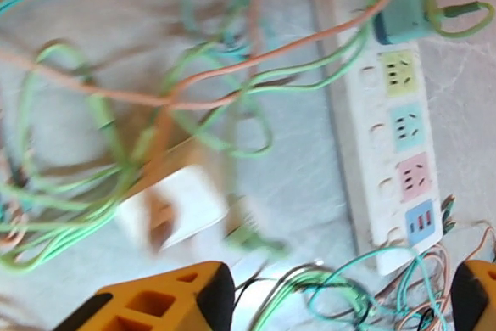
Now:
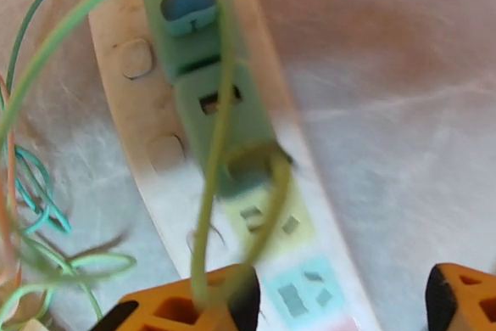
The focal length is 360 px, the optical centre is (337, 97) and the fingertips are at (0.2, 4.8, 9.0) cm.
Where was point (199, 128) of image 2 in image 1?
out of view
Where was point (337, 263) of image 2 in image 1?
[423, 111]
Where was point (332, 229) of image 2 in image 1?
[423, 89]
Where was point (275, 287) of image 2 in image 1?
[395, 117]
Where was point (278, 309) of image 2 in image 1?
[394, 131]
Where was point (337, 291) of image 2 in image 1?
[421, 131]
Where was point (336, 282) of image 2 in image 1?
[421, 124]
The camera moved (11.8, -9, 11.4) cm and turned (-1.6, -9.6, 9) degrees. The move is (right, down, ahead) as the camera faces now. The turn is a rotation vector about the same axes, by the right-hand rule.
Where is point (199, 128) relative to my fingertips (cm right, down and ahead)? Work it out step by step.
In image 1: out of view, so can't triangulate
Depth by eye ≈ 9.7 cm
Right of the camera ≈ -4.0 cm
Down from the camera ≈ 0.9 cm
From the fingertips = (right, down, depth) - fingertips = (-4.0, 0.9, 9.7) - (0.2, 4.8, 9.0) = (-4.2, -3.9, 0.7) cm
Would closing now pinch that exact spot? no
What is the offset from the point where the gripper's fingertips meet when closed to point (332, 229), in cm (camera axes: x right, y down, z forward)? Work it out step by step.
In image 1: (423, 89)
Lens distortion: small
Without the rotation = (423, 89) rotated by (1.6, 9.6, -9) degrees = (487, 59)
Shift in y = 59 - 229 = -170 px
Pixels from centre = 59 - 97 = -38 px
Depth = (focal length × move down - pixels from centre × move ahead) / shift = (360 × (-9) - (-38) × 11.4) / (-170) = (-3240 - (-433.2)) / (-170) = -2806.8 / (-170) = 16.5 cm
Right of the camera ≈ -0.2 cm
Down from the camera ≈ 6.3 cm
From the fingertips = (right, down, depth) - fingertips = (-0.2, 6.3, 16.5) - (0.2, 4.8, 9.0) = (-0.4, 1.5, 7.5) cm
Would closing now pinch that exact spot? no
